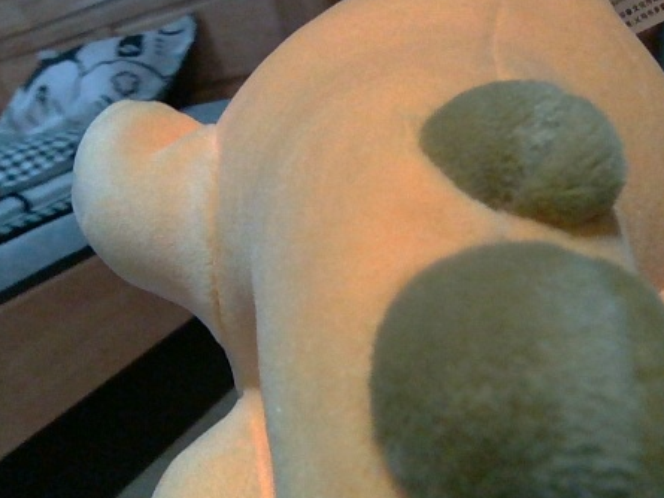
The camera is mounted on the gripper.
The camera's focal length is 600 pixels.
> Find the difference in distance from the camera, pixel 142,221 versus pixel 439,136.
5.7 cm.
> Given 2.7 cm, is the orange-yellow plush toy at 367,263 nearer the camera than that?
Nope.
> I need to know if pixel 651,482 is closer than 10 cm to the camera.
Yep.
